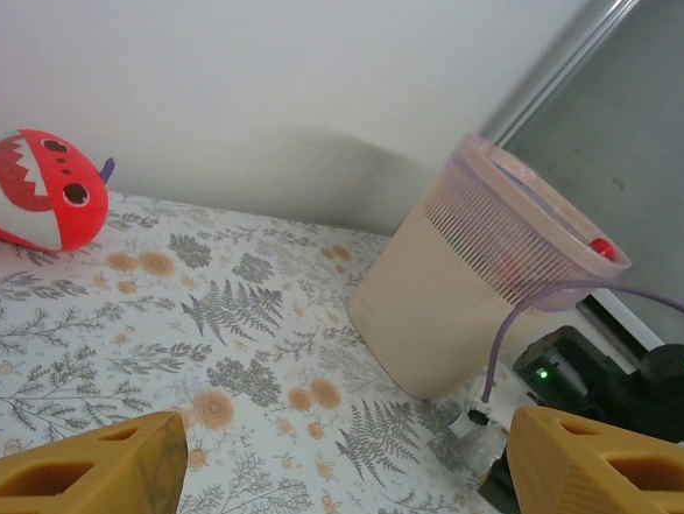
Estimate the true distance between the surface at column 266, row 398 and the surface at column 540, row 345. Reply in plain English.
0.286m or so.
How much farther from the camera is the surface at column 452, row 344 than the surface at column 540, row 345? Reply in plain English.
Roughly 0.133m.
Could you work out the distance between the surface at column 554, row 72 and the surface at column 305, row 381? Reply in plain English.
Best guess: 0.770m.
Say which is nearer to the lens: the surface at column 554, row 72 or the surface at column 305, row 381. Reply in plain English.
The surface at column 305, row 381 is closer to the camera.
